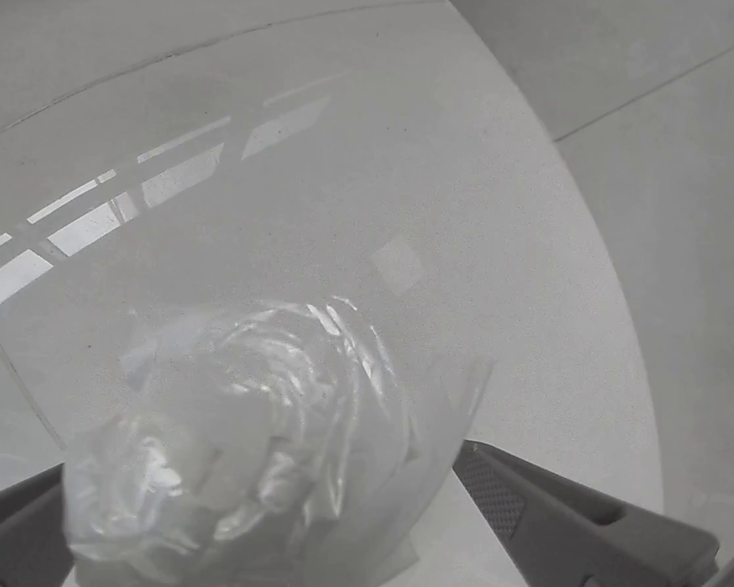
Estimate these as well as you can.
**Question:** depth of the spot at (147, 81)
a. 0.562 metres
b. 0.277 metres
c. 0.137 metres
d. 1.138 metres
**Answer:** c

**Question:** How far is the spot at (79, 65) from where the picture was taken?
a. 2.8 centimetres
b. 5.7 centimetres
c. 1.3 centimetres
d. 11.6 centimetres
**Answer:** d

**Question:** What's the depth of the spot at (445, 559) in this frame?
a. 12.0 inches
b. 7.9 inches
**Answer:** b

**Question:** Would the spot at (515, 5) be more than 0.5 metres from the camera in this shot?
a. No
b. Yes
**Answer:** a

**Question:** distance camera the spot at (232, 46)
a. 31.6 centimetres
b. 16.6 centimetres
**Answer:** b

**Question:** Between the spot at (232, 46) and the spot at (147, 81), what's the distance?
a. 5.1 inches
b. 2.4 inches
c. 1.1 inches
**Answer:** b

